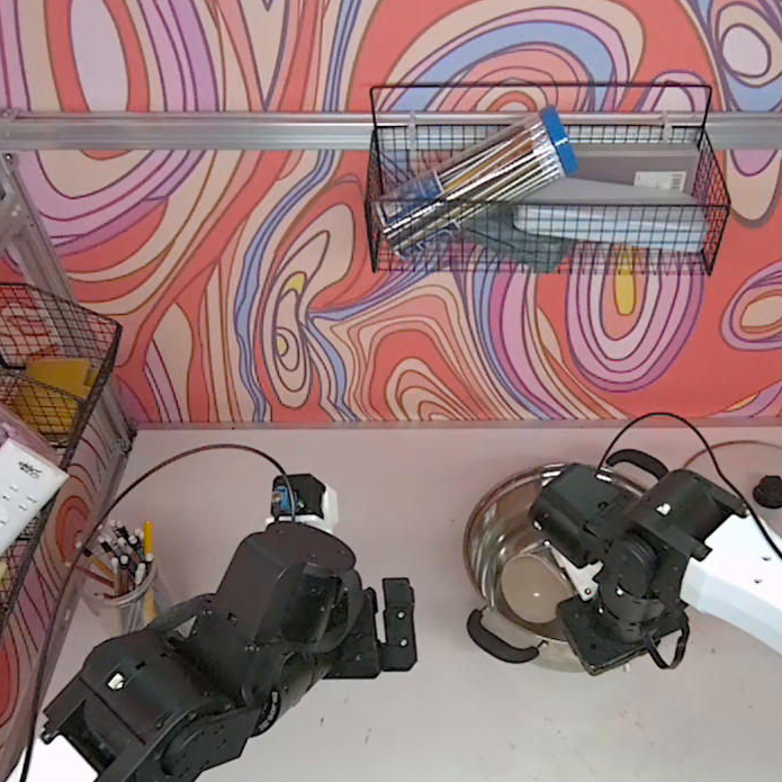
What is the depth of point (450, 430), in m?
1.264
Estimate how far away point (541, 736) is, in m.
0.923
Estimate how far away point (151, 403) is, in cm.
123.1
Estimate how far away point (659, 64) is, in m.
0.890
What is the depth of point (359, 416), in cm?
125.8
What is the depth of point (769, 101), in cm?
91.5
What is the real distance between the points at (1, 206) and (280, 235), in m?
0.309
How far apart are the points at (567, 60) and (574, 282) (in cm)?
27.8
